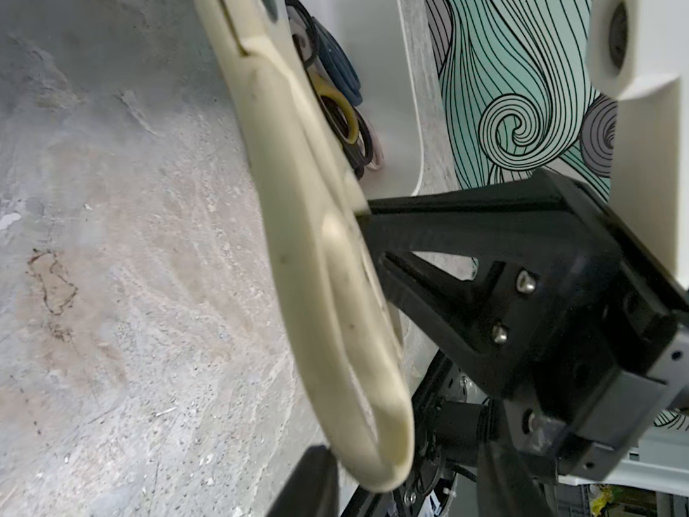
<question>What's the camera depth reading for the spot at (500, 490)? Measure in meters.</question>
<answer>Approximately 0.078 metres.</answer>
<question>What's the camera depth reading for the spot at (431, 489)? Measure in meters.</question>
<answer>Approximately 0.463 metres.</answer>
<question>What's the camera depth reading for the spot at (679, 183)? Measure in meters.</question>
<answer>Approximately 0.109 metres.</answer>
<question>What's the camera depth reading for the spot at (531, 408)? Measure in meters.</question>
<answer>Approximately 0.140 metres.</answer>
